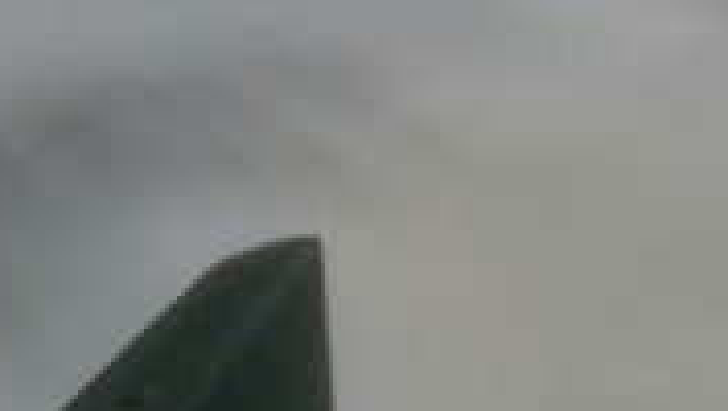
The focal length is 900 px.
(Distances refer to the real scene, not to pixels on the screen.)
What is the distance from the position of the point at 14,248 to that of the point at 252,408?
0.26 m

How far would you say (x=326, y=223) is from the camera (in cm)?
27.2

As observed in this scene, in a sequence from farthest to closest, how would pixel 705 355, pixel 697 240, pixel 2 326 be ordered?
1. pixel 2 326
2. pixel 697 240
3. pixel 705 355

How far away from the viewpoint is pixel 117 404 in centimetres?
7.4

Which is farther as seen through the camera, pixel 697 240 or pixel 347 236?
pixel 347 236

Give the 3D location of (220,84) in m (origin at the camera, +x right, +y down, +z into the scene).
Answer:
(-0.053, -0.046, 0.364)

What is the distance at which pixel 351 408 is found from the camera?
21.3 centimetres

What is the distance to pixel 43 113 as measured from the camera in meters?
0.39

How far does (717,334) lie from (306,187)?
0.470 ft

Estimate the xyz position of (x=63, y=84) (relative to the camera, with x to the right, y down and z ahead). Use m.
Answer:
(-0.121, -0.050, 0.407)

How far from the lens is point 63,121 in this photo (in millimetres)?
380

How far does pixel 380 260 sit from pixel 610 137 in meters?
0.08

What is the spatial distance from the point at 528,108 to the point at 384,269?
0.250ft

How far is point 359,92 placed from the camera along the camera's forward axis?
0.33 m

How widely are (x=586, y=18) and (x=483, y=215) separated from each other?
106 mm

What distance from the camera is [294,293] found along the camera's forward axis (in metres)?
0.09

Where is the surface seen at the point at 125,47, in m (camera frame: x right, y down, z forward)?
(-0.100, -0.068, 0.419)

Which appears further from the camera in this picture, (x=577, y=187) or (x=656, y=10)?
(x=656, y=10)

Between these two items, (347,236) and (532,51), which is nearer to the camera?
(347,236)

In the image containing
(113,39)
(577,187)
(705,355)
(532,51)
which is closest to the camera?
(705,355)

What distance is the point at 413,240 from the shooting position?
252mm

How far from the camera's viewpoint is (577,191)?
9.63 inches

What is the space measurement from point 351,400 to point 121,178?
0.497 feet
